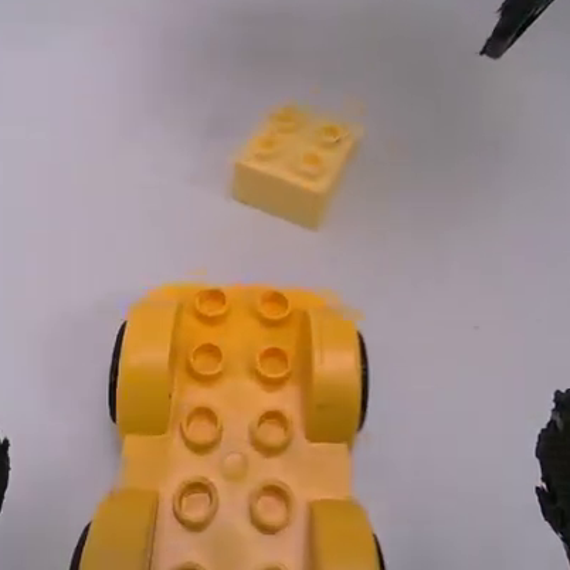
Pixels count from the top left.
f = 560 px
Q: Is the glossy yellow block seen at (241, 400) within 0.98 centimetres of the gripper's line of approach?
A: no
Q: Is the gripper going to be short of the glossy yellow block seen at (241, 400) even after moving 2 centimetres in the direction it points?
A: yes
